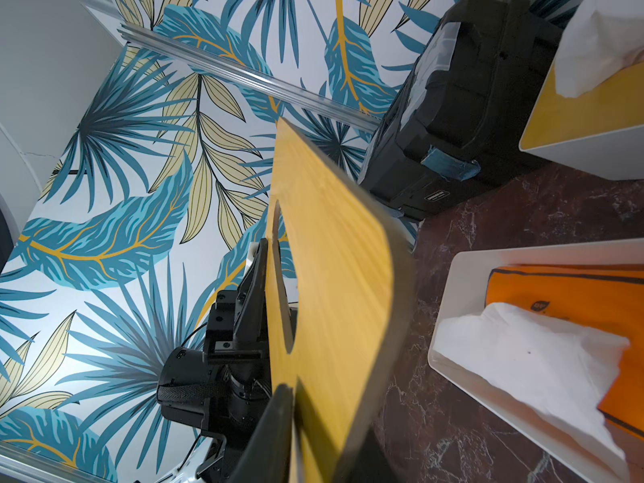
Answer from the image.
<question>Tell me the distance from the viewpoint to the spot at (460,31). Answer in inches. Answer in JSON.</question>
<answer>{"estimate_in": 14.3}</answer>
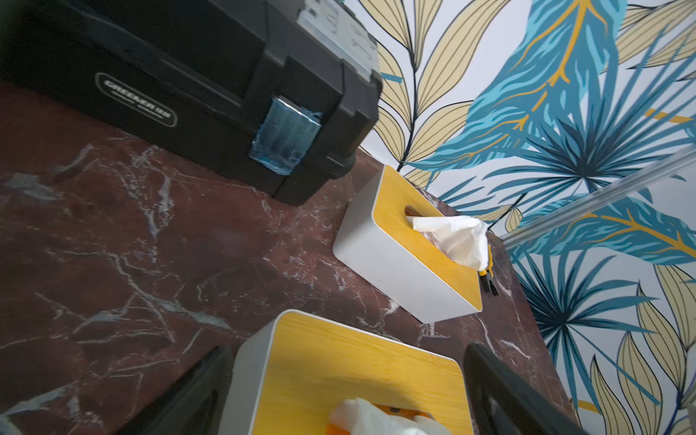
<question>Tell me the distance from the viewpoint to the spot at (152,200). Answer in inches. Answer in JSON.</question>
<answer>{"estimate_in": 9.5}</answer>
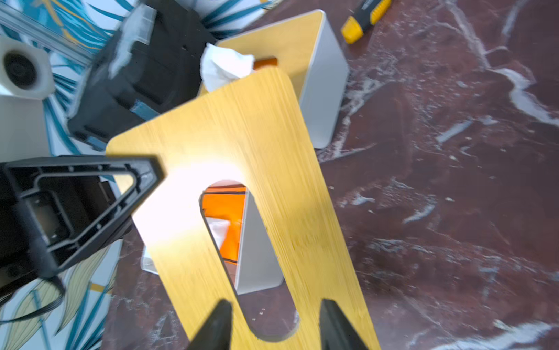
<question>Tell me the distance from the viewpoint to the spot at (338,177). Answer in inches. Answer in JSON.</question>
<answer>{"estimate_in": 12.0}</answer>
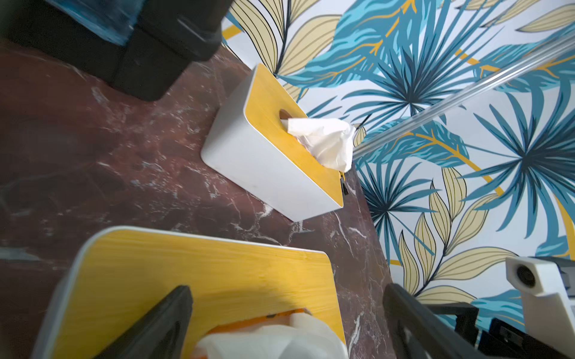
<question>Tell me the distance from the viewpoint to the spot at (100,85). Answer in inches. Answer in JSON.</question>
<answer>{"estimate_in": 7.9}</answer>
